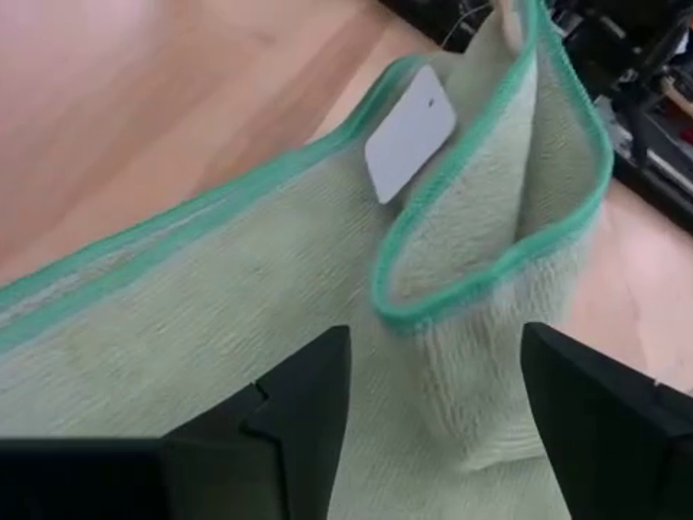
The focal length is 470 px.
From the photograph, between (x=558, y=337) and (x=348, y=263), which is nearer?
(x=558, y=337)

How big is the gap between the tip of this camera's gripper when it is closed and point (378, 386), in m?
0.065

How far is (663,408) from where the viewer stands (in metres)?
0.062

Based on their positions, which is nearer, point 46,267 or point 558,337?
point 558,337

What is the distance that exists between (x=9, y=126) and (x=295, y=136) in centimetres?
11.1

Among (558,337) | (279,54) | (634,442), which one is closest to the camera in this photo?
(634,442)

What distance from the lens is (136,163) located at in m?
0.176

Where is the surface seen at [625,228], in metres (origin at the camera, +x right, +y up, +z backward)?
(0.239, 0.027, -0.377)

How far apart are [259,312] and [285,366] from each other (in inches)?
3.24

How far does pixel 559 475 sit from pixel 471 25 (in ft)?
1.317

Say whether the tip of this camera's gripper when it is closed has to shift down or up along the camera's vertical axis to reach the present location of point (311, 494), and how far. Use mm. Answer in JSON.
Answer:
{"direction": "down", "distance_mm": 18}

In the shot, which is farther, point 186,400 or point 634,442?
point 186,400

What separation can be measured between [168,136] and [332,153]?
78 millimetres

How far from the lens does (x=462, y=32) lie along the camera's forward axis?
1.307 feet

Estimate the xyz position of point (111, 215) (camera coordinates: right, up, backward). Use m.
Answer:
(-0.076, 0.014, -0.159)

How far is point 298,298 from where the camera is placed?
0.173 m

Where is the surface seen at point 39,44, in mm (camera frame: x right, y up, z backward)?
(-116, 82, -189)

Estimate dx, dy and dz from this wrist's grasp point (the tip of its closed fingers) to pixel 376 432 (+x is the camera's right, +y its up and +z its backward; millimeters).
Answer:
(-11, -38, -47)

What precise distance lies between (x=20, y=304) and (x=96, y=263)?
0.072 feet

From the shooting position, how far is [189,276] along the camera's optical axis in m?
0.158

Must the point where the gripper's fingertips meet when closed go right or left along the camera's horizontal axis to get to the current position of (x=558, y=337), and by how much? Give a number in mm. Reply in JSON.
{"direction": "right", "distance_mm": 23}

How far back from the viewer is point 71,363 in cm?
12.7

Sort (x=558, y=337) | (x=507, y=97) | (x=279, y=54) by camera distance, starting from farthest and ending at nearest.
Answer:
(x=279, y=54) > (x=507, y=97) > (x=558, y=337)

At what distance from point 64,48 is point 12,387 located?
0.139m

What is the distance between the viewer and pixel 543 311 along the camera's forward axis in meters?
0.132

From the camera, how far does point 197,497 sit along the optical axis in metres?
0.041

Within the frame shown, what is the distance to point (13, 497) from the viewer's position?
39mm
